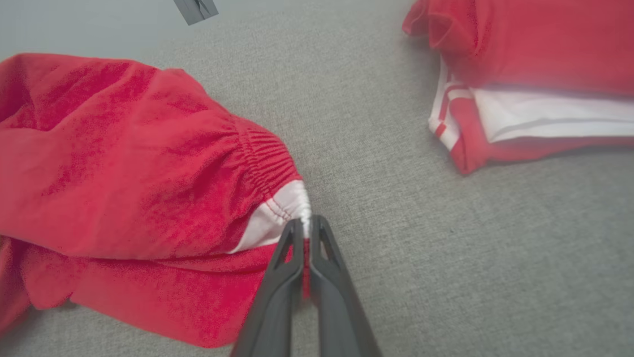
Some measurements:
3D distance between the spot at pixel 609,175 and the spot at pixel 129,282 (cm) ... 22.1
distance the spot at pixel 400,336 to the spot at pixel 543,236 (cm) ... 7.3
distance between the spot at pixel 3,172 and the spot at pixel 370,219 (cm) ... 18.2
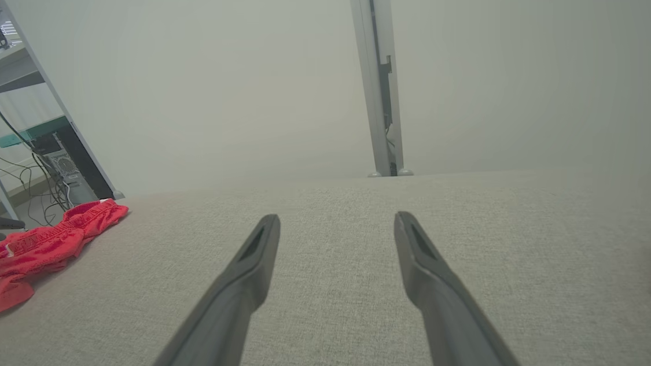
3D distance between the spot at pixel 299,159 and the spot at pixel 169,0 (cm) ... 46.6
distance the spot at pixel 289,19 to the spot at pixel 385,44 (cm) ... 20.8
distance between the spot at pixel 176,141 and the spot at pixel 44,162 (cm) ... 97.8
